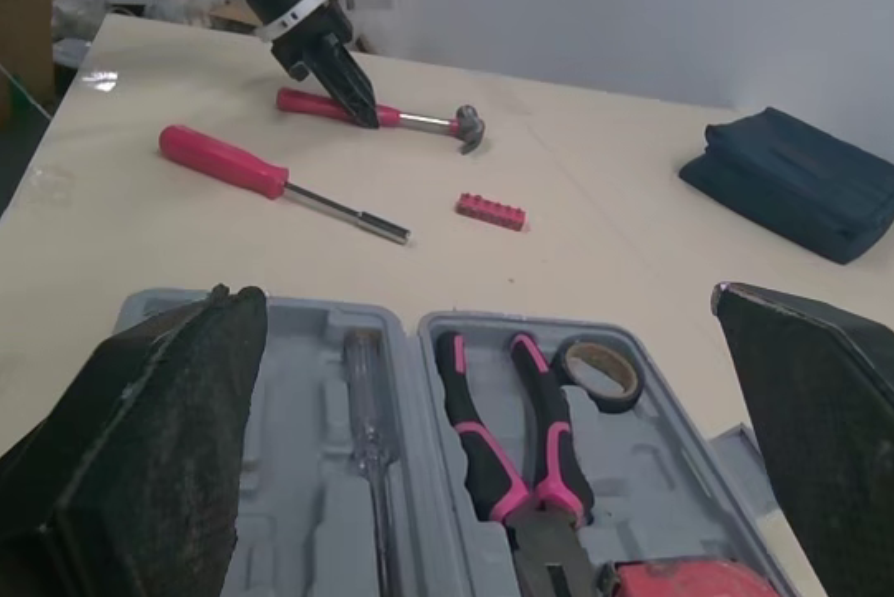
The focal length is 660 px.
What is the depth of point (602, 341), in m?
0.335
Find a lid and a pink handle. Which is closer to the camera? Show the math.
Lid: pixel (866, 439), depth: about 6.6 cm
Pink handle: pixel (187, 146), depth: about 40.8 cm
Comparison: 6.6 < 40.8
Closer: lid
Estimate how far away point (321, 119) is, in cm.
51.7
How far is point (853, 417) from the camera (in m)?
0.068
